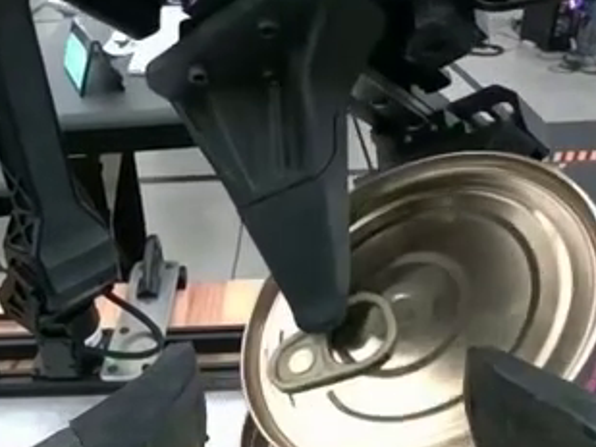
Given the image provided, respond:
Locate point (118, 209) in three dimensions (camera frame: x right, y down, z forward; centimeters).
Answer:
(-25.1, -1.9, 87.0)

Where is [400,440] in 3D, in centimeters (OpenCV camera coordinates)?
(1.9, 4.1, 11.5)

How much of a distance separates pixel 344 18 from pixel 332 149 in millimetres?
30

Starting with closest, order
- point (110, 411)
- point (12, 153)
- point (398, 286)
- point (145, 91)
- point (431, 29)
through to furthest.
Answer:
point (110, 411) → point (398, 286) → point (431, 29) → point (12, 153) → point (145, 91)

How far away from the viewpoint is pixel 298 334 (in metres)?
0.150

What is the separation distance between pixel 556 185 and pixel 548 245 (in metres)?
0.015

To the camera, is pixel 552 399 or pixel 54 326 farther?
pixel 54 326

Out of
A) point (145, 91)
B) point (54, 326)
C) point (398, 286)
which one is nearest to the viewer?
point (398, 286)

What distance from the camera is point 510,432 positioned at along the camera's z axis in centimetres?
8.8

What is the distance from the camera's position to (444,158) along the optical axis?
15.7 centimetres

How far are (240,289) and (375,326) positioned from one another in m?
0.551

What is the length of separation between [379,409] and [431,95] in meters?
0.127

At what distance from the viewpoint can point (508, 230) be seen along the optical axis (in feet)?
0.450

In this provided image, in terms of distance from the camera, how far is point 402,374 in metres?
0.127

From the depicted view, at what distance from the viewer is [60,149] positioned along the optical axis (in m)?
0.469

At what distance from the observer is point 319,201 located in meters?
0.148

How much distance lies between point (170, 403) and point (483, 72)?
4.558 meters

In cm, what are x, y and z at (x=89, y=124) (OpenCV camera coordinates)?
(-25.7, -12.1, 77.1)

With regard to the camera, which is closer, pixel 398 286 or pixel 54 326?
pixel 398 286

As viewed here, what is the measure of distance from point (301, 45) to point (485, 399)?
3.51 inches

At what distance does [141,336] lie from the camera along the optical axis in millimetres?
579

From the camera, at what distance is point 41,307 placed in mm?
505

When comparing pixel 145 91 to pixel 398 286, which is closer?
pixel 398 286
